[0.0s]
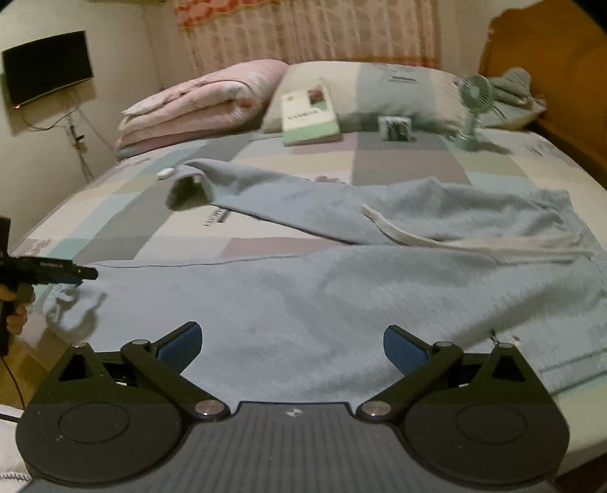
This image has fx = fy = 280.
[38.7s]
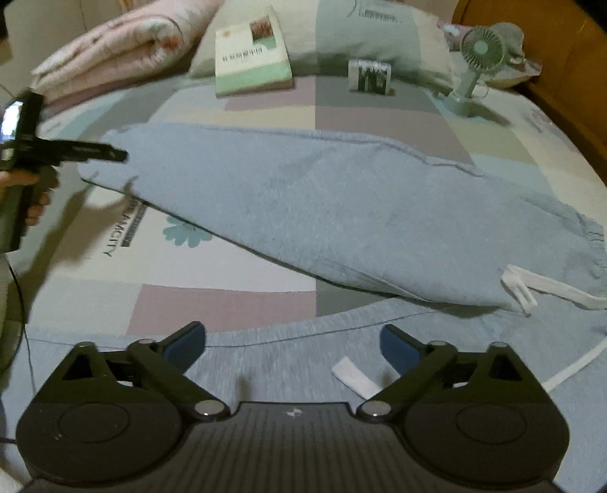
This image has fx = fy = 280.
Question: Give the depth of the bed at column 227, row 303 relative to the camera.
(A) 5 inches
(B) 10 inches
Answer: (B)

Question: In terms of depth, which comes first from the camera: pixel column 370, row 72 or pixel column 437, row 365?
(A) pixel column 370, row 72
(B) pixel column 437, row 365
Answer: (B)

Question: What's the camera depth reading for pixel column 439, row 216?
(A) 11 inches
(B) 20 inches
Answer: (A)

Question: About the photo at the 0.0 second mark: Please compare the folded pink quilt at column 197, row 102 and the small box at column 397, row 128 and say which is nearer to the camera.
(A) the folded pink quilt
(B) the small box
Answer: (B)

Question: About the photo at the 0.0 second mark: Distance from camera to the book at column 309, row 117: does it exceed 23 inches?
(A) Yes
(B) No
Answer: (A)

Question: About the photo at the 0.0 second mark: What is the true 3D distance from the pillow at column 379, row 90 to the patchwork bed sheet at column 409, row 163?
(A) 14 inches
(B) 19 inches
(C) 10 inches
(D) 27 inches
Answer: (A)

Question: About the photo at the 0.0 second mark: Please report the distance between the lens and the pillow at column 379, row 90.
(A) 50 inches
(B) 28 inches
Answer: (B)

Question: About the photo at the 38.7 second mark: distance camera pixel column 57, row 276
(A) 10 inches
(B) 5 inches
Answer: (A)

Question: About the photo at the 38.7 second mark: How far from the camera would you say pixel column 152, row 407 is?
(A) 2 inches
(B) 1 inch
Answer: (A)

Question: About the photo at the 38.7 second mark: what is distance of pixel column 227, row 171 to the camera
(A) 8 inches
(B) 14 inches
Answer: (B)

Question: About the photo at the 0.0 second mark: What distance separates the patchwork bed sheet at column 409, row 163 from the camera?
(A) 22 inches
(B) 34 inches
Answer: (A)

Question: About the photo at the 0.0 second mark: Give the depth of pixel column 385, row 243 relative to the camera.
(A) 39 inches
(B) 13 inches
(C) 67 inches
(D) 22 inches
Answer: (B)

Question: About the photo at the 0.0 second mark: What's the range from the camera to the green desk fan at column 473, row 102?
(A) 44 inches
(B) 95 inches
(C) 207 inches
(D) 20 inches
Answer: (D)

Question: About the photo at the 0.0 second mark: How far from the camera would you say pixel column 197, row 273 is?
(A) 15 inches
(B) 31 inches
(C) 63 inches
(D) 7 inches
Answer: (A)

